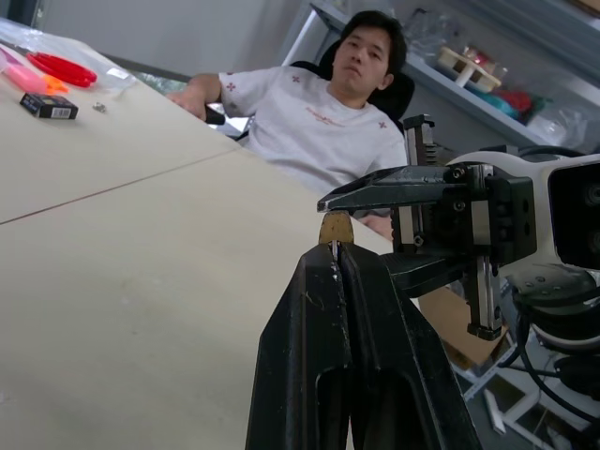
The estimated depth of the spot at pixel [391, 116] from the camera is ninety-four centimetres.
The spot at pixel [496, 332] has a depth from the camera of fourteen centimetres.
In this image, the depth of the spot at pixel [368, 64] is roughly eighty-nine centimetres.
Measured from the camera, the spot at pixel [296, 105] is ninety-two centimetres away.
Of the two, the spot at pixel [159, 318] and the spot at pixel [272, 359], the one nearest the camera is the spot at pixel [272, 359].
